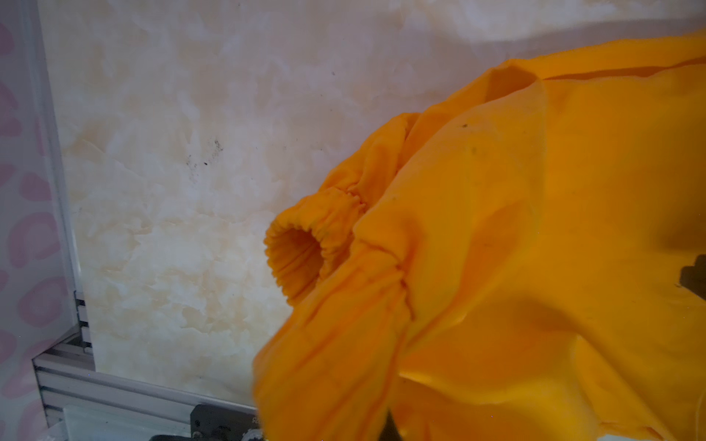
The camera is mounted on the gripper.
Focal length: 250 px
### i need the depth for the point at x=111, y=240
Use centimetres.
Close to 26.4 cm.

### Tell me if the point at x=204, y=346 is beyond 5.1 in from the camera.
Yes

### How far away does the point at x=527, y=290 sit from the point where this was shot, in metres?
0.164 m, roughly.

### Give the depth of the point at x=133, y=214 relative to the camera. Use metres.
Approximately 0.254 m.

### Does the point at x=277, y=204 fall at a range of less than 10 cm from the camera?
No

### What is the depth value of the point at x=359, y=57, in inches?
Close to 7.8 in.

